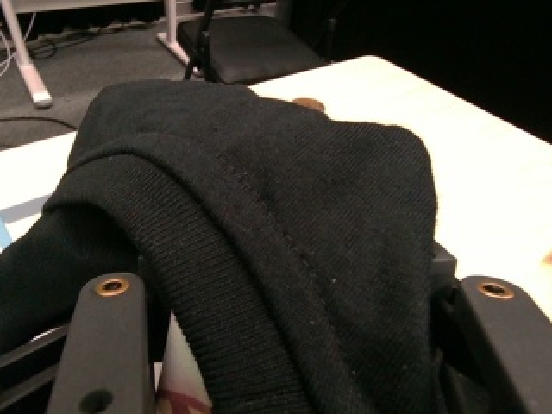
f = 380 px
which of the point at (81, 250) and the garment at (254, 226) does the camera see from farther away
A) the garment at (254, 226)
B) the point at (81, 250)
B) the point at (81, 250)
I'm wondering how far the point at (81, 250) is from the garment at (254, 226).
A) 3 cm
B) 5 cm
B) 5 cm
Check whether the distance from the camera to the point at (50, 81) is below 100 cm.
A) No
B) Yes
A) No
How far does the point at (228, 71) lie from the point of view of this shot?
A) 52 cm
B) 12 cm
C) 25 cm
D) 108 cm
D) 108 cm
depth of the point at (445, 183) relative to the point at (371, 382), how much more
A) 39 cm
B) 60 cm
A) 39 cm
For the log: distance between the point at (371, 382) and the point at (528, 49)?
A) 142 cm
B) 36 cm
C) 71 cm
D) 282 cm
A) 142 cm
